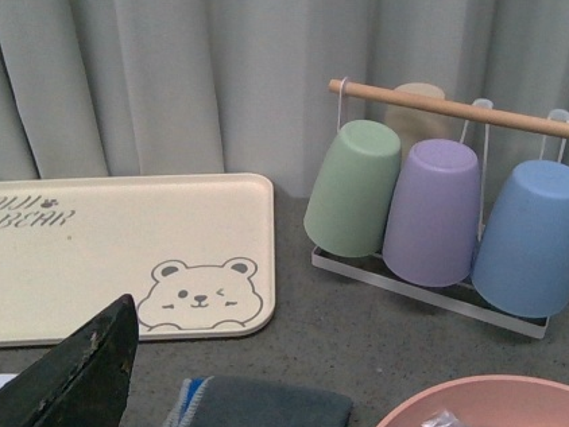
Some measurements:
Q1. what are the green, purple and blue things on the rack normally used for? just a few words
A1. drinking from

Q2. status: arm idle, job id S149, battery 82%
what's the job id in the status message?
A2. the job id is S149.

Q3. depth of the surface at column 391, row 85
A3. 61.7 centimetres

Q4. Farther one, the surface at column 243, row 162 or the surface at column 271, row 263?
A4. The surface at column 243, row 162

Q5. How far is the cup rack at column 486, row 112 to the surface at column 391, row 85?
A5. 18.2 centimetres

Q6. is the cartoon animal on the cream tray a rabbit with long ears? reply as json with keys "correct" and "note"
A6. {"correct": false, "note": "it's a bear with small round ears, not a rabbit"}

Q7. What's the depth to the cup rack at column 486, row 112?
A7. 45.4 centimetres

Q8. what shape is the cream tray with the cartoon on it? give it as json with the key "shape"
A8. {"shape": "rectangle with rounded corners"}

